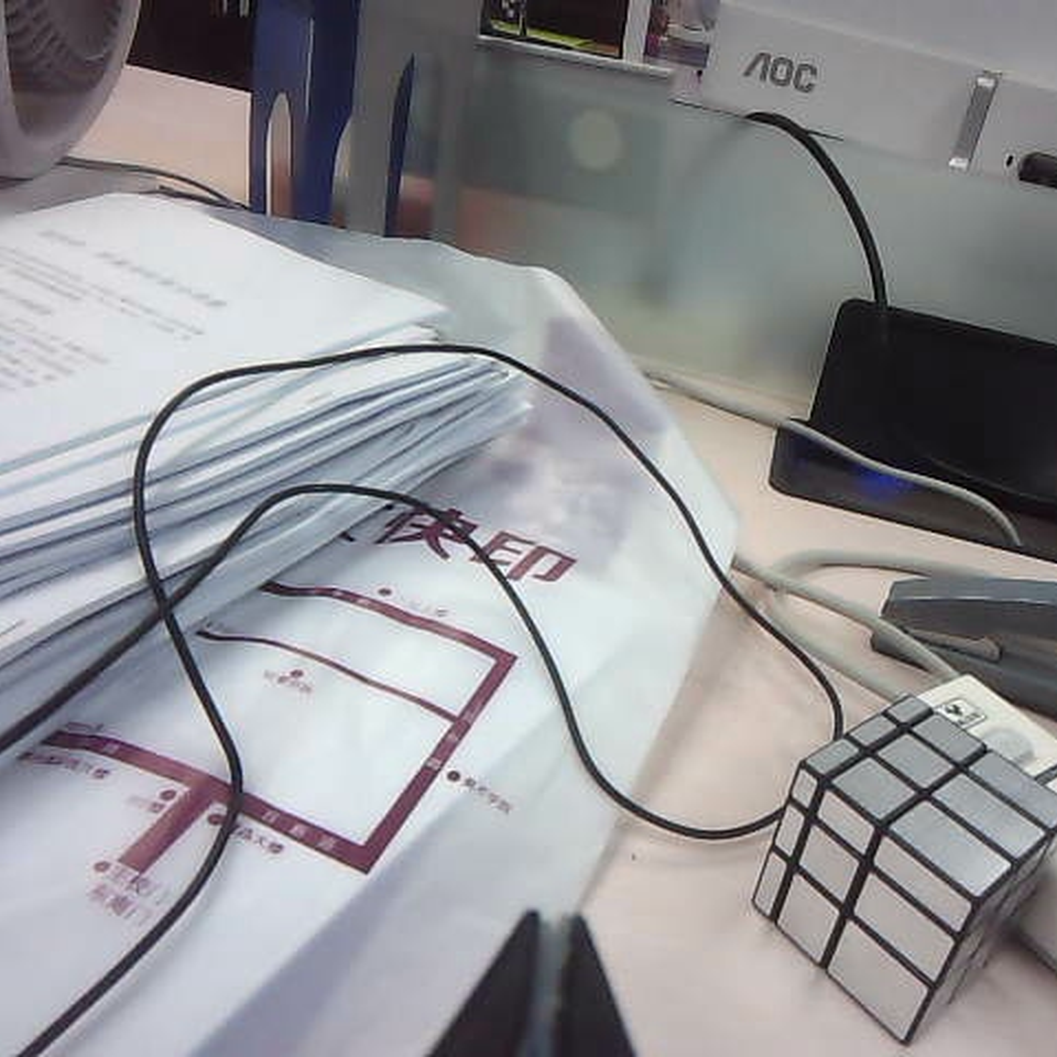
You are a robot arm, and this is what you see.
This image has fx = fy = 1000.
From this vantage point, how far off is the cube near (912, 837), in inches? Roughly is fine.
That's 10 inches.
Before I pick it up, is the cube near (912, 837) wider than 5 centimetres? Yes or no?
yes
